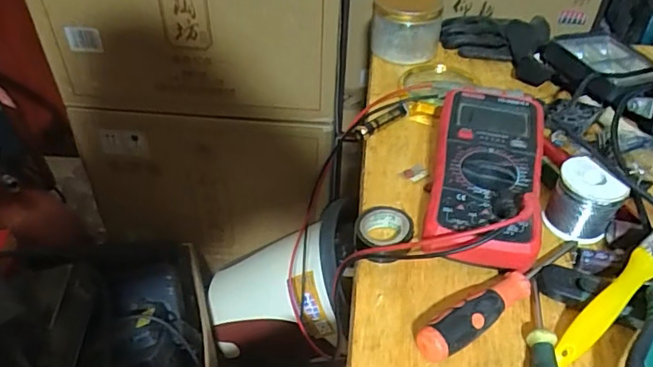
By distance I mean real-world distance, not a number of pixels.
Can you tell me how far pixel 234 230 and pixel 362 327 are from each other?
570mm

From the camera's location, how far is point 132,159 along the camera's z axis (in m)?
0.81

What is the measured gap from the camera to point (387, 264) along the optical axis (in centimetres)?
40.7

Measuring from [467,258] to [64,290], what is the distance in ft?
1.82

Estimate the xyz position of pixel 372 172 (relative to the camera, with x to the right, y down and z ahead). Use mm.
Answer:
(43, -10, 489)

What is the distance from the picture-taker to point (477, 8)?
770 mm

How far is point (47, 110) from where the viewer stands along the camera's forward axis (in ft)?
3.85

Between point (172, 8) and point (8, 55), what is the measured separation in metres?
0.62

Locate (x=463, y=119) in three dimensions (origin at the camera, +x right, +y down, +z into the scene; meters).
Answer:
(0.125, -0.058, 0.480)

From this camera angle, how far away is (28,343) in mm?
568

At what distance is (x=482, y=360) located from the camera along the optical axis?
34.3cm

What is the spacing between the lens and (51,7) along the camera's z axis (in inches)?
25.64

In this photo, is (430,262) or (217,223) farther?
(217,223)

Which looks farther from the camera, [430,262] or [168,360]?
[168,360]

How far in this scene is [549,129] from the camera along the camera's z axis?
539 mm

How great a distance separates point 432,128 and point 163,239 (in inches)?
21.53

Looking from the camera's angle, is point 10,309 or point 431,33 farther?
point 431,33

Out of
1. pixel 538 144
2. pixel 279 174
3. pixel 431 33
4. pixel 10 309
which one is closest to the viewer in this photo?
pixel 538 144

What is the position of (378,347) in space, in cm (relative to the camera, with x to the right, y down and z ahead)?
(3.6, 11.2, 35.2)

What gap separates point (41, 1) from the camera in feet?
2.13

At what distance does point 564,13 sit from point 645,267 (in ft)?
1.68

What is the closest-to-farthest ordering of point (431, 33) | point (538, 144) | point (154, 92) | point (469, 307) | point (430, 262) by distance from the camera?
point (469, 307), point (430, 262), point (538, 144), point (431, 33), point (154, 92)

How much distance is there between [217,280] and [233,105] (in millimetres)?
313
